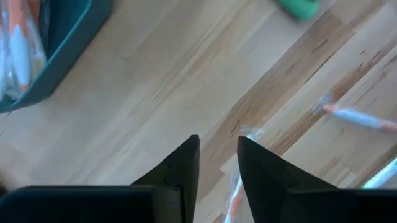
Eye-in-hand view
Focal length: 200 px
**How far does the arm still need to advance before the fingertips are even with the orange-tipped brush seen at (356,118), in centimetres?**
12.7 centimetres

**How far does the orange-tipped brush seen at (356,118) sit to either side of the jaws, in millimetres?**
178 millimetres to the right

